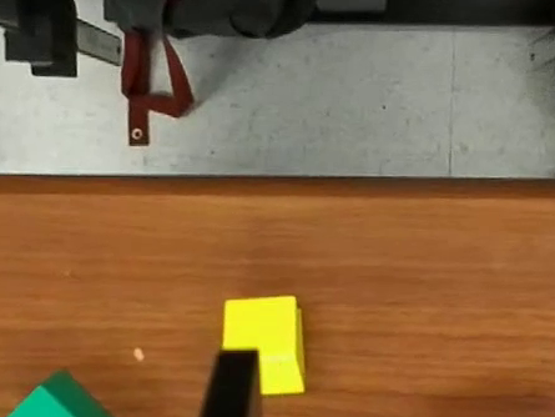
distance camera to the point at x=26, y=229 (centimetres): 42.4
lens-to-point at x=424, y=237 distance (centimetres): 39.7
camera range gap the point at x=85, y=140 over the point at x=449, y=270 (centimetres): 82.1
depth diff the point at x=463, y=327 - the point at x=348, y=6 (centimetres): -62.4
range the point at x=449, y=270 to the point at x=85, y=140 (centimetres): 88.9
